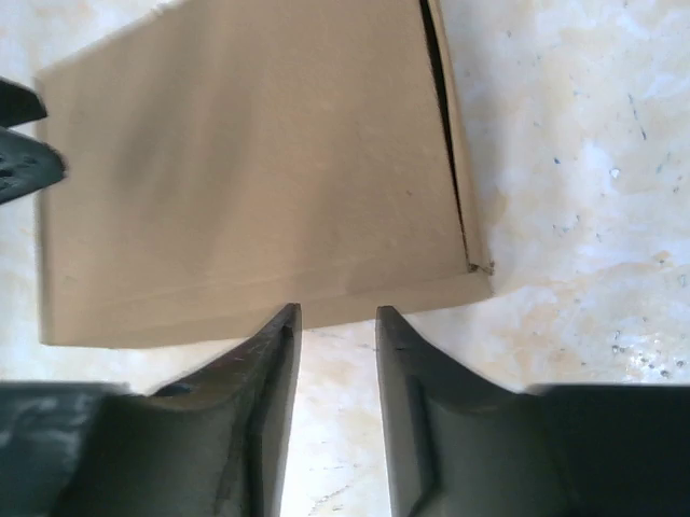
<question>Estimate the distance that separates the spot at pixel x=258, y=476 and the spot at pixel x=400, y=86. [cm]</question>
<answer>Around 15.8 centimeters, point to point.</answer>
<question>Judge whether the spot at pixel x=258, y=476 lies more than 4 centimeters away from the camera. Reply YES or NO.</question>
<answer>YES</answer>
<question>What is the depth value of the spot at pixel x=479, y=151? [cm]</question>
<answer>Roughly 22.6 centimeters from the viewpoint.</answer>
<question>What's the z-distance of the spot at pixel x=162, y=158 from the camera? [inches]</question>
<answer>The spot at pixel x=162, y=158 sits about 9.1 inches away.</answer>
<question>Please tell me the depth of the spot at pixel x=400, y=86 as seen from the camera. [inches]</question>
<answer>That's 7.1 inches.</answer>
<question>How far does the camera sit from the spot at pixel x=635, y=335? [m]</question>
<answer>That's 0.191 meters.</answer>
